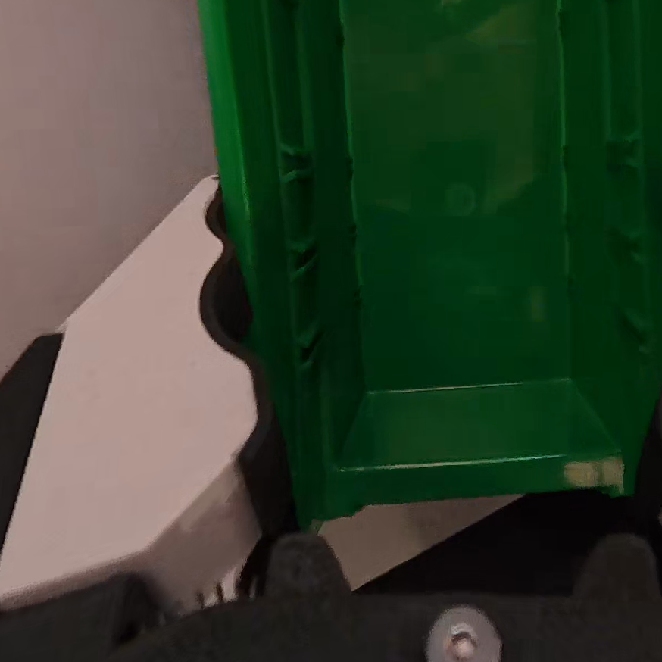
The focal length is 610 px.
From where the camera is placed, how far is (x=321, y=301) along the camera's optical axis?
166 mm

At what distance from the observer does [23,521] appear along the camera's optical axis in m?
0.07

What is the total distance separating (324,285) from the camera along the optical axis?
169mm

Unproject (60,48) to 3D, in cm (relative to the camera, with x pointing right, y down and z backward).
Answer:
(-12.3, -13.6, -30.4)

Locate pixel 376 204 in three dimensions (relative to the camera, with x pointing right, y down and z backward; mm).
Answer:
(16, -40, -189)

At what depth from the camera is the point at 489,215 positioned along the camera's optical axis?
0.18 m

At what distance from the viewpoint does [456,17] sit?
170 millimetres

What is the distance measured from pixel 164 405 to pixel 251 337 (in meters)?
0.05

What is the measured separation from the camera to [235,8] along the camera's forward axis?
119 mm

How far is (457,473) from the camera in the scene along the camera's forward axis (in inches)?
6.49

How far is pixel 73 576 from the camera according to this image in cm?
7.0

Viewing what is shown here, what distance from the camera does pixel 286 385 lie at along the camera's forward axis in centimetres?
14.7

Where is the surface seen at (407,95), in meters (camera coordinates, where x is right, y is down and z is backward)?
(0.024, -0.073, -0.179)
